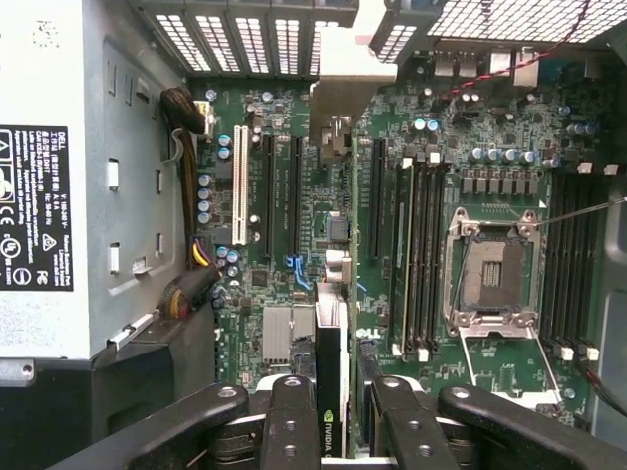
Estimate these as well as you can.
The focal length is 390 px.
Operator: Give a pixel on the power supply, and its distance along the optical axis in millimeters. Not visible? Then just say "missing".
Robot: (38, 185), 150 millimeters
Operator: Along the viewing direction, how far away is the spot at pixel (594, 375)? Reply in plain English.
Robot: Along the camera's viewing axis, the spot at pixel (594, 375) is 292 millimeters out.
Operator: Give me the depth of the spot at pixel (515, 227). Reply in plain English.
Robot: The distance between the lens and the spot at pixel (515, 227) is 307 millimeters.
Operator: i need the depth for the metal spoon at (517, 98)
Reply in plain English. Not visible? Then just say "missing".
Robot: missing
